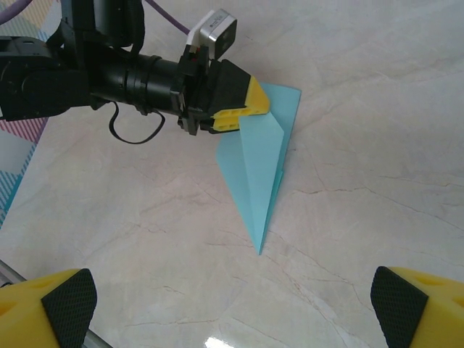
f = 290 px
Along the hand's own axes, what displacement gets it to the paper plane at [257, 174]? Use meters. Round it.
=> The gripper should go 0.03 m to the right, 0.06 m down and 0.21 m forward.
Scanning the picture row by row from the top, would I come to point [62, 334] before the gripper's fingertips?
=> No.
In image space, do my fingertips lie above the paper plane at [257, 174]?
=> No.
